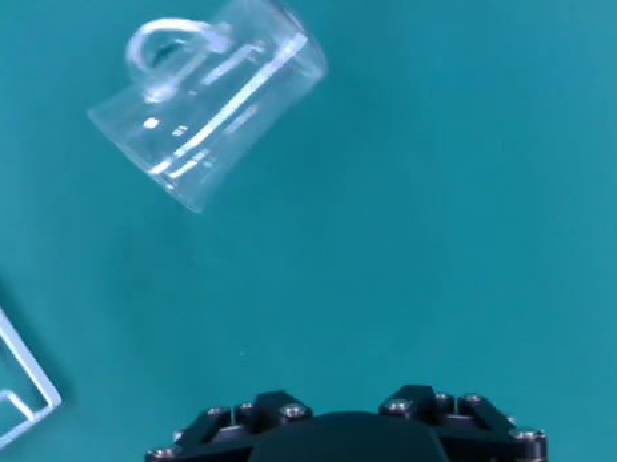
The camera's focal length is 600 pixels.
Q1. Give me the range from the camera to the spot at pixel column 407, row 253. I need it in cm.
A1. Somewhere near 43.3 cm.

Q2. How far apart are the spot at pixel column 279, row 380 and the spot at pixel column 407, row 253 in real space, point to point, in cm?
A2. About 13.0 cm apart.

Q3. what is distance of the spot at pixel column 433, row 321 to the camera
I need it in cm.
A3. Roughly 43.1 cm from the viewpoint.

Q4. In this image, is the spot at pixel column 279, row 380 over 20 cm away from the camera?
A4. Yes.

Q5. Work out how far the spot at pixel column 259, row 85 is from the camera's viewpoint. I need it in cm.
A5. About 40.0 cm.

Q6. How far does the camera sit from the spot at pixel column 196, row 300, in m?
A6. Depth: 0.440 m.

